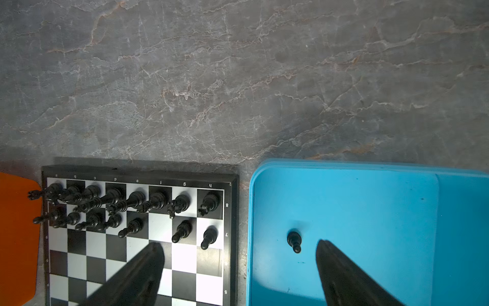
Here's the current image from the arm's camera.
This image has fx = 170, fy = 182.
Input: In this view, is the shallow blue plastic tray at pixel (405, 217) located to the right of the fingertips?
Output: yes
Input: Which way, right or left, should the board at pixel (85, 255) be shifted to be centred horizontally in the image?
Output: right
Input: right or left: gripper position relative to the black pawn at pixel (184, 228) in the photo?
Output: right
Input: If the gripper has to avoid the board at pixel (85, 255), which way should it move vertically in the image, up or down?
Output: up
